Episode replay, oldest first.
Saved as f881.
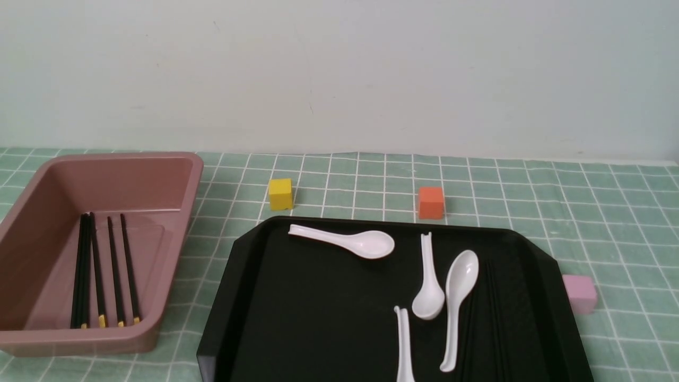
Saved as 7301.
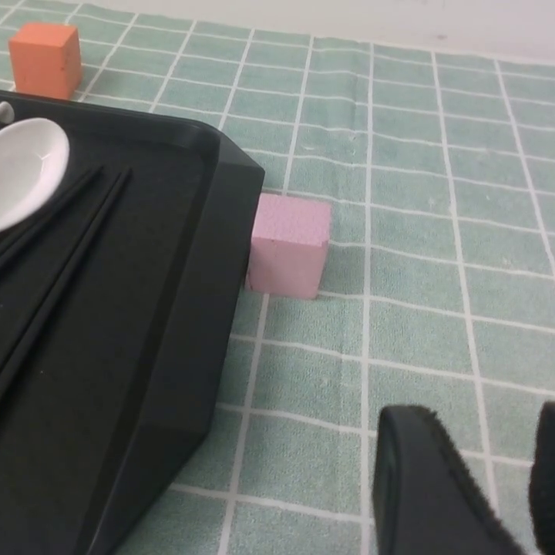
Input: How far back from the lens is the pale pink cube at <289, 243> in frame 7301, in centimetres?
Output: 32.4 cm
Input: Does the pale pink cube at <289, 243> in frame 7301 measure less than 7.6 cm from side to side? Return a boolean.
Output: true
